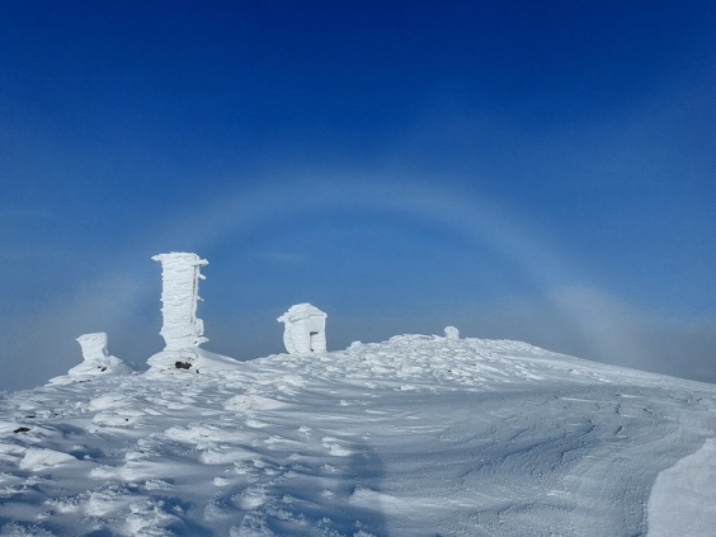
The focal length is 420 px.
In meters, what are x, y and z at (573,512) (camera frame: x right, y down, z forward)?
(2.02, 2.30, 3.87)

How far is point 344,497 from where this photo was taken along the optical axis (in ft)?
13.4

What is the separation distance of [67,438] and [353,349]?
1666cm

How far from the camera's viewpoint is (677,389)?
482 inches

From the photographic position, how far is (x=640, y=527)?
3627 millimetres

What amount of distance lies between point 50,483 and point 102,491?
666 millimetres

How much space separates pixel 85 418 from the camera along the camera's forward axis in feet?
21.3

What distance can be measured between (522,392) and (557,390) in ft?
3.78

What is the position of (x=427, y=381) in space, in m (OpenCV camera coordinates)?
(2.04, 3.37, 12.33)

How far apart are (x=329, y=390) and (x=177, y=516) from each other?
7060mm

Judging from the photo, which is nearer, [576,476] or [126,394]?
[576,476]

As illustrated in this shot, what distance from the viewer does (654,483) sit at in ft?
14.5

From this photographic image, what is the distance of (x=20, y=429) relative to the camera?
5.43 meters

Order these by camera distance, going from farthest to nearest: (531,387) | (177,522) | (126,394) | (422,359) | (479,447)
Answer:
(422,359) > (531,387) > (126,394) > (479,447) > (177,522)

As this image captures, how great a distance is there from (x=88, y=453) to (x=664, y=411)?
29.0 feet

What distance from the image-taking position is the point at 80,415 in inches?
263

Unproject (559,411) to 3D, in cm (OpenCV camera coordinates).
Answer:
(366, 264, 755)

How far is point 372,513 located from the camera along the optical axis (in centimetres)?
379

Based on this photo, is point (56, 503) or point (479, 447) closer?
point (56, 503)

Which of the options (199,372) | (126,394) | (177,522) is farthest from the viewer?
(199,372)

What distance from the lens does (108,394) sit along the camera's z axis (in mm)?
8570

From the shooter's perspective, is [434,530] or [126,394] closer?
[434,530]

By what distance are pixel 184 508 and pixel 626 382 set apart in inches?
553
